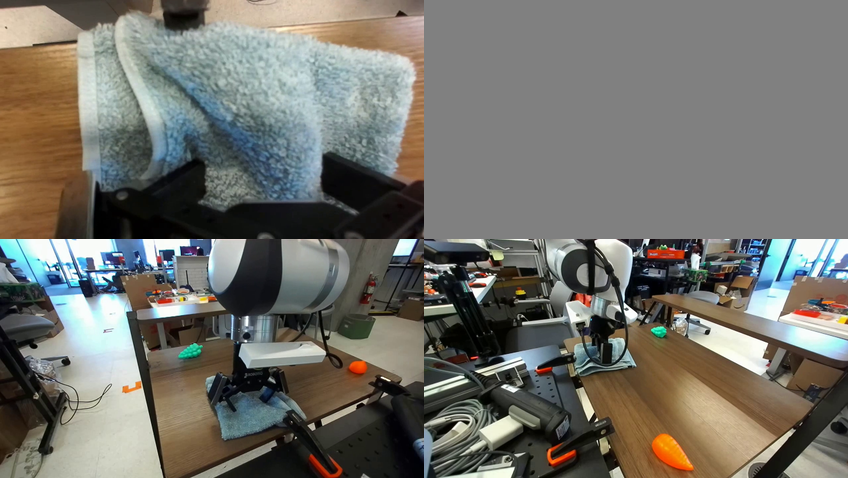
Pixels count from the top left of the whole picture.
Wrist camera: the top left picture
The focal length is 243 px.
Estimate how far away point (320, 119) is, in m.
0.132
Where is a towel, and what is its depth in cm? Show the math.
Location: (247, 73)
Edges: (78, 92), (399, 144)
Size in the image = √((399 − 78)² + (144 − 92)²) = 325 px
Real size ≈ 17.0 cm
Depth = focal length × real size ÷ size in the image = 243 × 17.0 ÷ 325 = 12.7 cm
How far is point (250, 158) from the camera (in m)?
0.127
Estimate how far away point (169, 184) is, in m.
0.106
